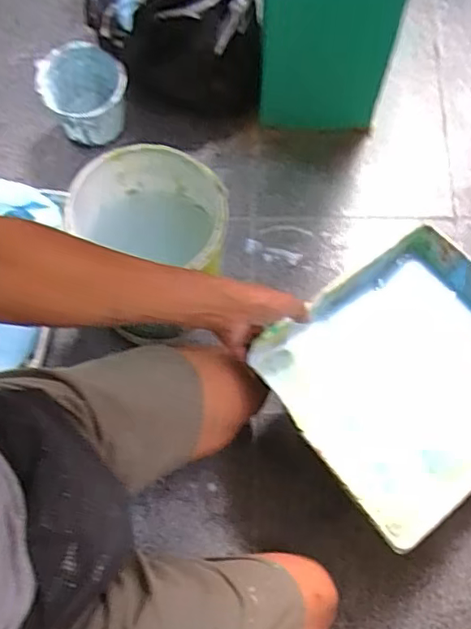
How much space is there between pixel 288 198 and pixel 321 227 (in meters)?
0.071

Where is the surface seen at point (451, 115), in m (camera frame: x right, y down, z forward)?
(0.351, -0.306, 0.988)

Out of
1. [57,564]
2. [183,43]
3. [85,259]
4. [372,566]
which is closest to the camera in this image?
[57,564]

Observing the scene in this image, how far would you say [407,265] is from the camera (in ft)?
2.593

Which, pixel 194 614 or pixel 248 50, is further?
pixel 248 50

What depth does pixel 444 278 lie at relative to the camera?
778 mm

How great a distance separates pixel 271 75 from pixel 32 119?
0.713 meters

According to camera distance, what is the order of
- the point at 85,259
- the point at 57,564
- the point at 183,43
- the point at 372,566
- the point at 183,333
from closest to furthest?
the point at 57,564, the point at 85,259, the point at 372,566, the point at 183,333, the point at 183,43

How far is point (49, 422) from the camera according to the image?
1.402ft

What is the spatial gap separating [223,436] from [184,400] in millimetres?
80

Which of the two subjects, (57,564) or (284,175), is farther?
(284,175)

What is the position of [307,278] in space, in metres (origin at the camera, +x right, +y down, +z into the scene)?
(0.106, -0.044, 0.846)

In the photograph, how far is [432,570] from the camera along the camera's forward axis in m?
0.651

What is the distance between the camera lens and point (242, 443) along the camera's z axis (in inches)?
28.34

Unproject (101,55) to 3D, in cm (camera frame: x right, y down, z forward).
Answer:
(-20.1, -36.8, 91.2)

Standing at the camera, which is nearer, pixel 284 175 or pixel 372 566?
pixel 372 566

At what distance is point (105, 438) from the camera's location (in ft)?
1.724

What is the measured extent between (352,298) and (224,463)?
282mm

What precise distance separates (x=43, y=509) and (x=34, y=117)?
0.743 metres

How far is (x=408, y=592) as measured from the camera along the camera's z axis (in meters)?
0.638

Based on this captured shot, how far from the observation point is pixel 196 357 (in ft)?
2.100

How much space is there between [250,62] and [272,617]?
2.614 ft

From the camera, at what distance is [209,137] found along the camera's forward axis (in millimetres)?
974
